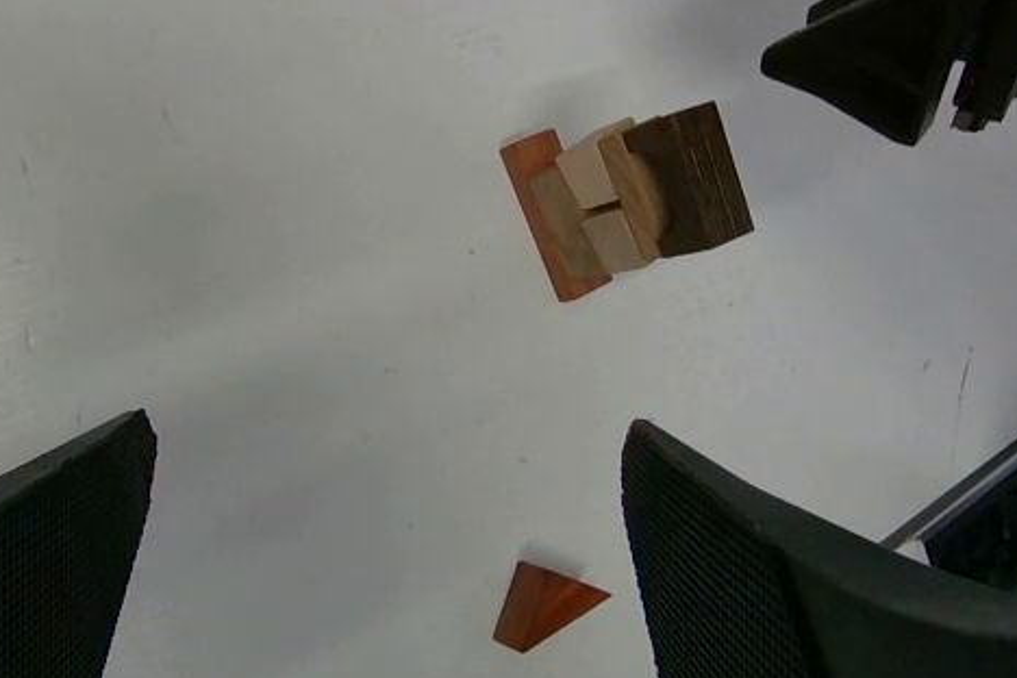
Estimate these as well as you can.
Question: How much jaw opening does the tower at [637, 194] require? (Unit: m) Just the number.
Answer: 0.064

